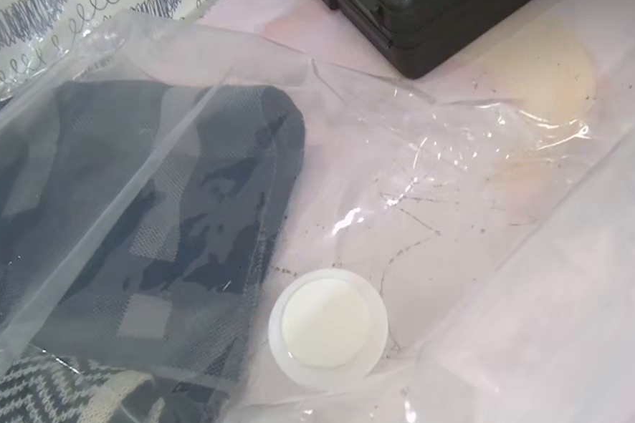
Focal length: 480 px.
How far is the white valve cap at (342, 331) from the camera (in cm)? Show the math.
Actual size ≈ 7.0 cm
Endpoints: (266, 331), (388, 331)
Size in the image = 388 - 266 = 122 px
Depth = focal length * actual size / size in the image = 480 * 7.0 / 122 = 27.5 cm
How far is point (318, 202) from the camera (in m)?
0.32
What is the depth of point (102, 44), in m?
0.42
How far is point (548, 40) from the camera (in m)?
0.33
